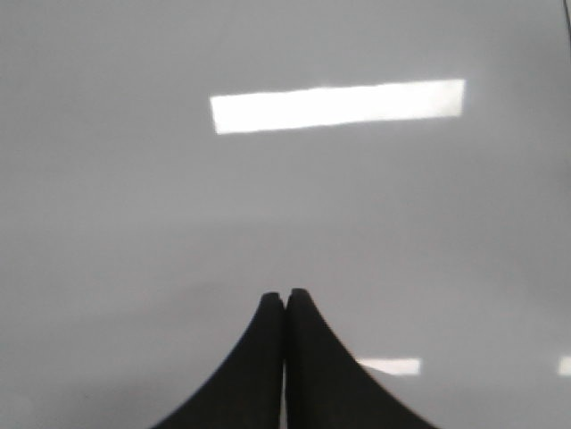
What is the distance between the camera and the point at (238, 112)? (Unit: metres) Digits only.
0.21
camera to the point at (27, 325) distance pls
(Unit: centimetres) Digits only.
19
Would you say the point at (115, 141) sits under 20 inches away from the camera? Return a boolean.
True
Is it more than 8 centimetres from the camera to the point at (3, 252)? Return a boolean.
True
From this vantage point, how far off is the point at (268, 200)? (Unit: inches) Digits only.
8
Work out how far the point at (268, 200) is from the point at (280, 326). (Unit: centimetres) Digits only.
11
